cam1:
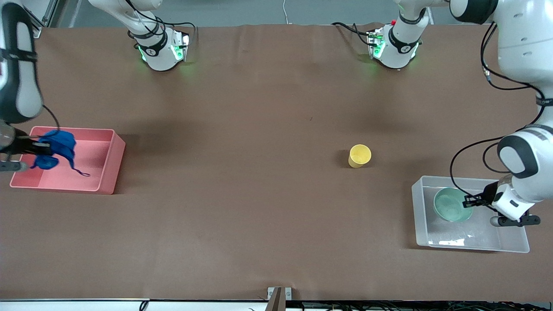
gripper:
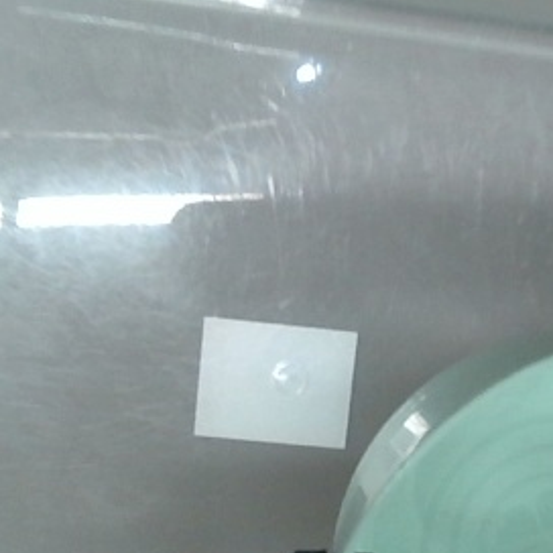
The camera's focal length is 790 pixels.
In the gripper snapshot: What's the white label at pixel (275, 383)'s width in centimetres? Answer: 4.5 centimetres
